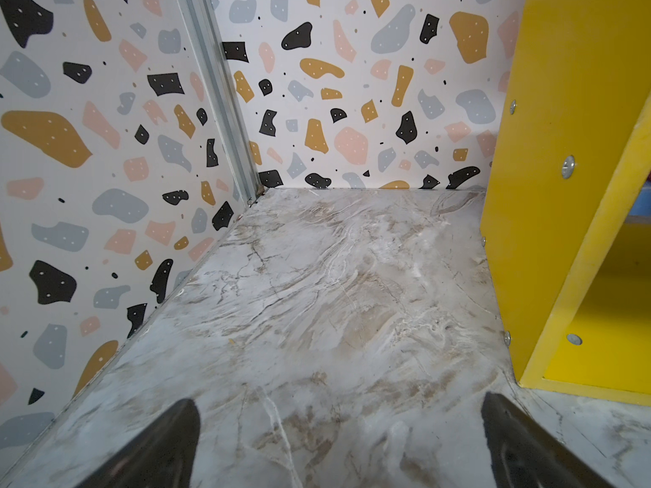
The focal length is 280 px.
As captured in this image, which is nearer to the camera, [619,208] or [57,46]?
[619,208]

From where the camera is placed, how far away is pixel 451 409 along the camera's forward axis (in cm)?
18.7

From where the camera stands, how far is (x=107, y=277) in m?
0.329

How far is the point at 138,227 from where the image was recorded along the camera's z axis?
1.187ft

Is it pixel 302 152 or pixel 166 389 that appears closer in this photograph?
pixel 166 389

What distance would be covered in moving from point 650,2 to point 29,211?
1.353 feet

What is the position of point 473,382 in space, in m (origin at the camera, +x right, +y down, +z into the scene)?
(0.108, 0.095, 0.197)

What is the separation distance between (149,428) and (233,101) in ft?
1.575

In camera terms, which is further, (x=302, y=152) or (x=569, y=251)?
(x=302, y=152)

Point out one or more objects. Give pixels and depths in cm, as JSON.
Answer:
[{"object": "yellow side panel", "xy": [556, 163], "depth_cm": 15.4}]

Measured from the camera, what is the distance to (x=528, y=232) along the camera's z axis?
0.191 m

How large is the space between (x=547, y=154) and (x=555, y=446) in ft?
0.531

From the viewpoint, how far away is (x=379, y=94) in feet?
1.395

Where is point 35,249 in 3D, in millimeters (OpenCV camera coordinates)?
(-257, 5, 271)

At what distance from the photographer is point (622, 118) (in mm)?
105

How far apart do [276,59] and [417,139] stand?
0.240 metres

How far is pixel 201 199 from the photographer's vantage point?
0.458 m

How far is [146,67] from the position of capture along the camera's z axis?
0.365 metres
